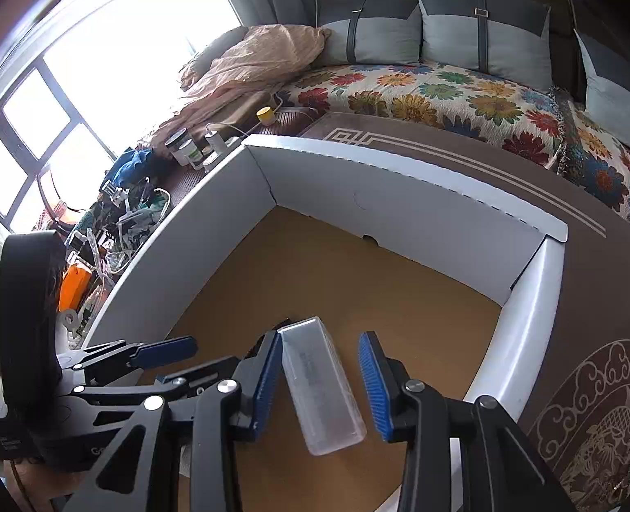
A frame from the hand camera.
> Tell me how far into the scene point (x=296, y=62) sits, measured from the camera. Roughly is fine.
832 mm
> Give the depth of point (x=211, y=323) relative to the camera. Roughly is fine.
258 mm
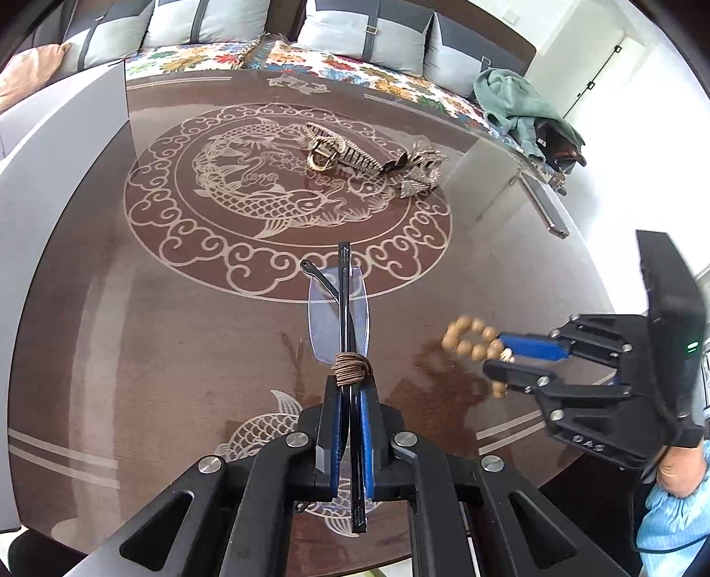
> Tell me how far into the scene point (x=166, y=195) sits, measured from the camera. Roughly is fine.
206 mm
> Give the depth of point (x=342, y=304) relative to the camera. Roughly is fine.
131 mm
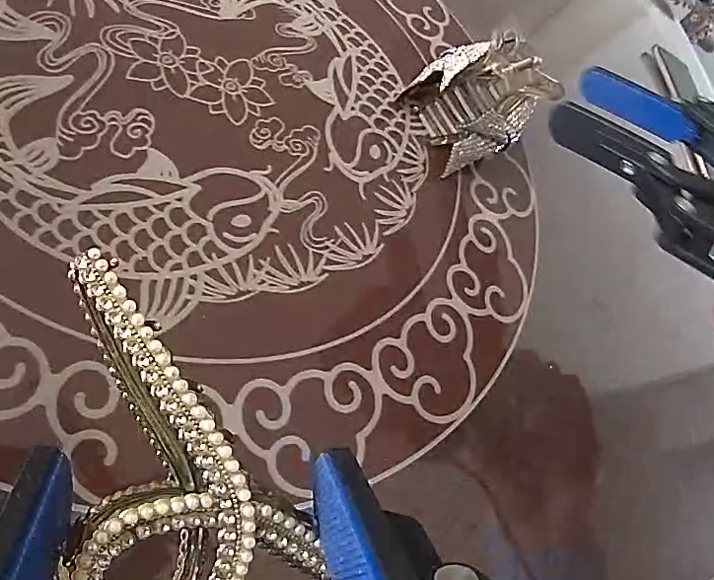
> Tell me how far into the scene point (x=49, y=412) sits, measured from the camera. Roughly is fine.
156 mm
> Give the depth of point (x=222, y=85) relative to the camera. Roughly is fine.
227 mm
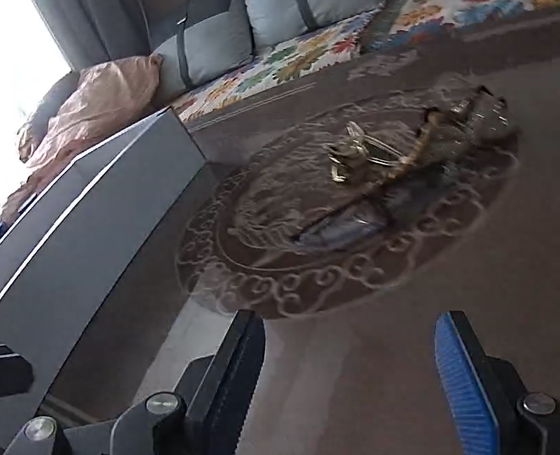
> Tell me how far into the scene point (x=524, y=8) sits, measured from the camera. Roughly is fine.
690 mm
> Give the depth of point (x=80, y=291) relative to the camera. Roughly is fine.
451 mm
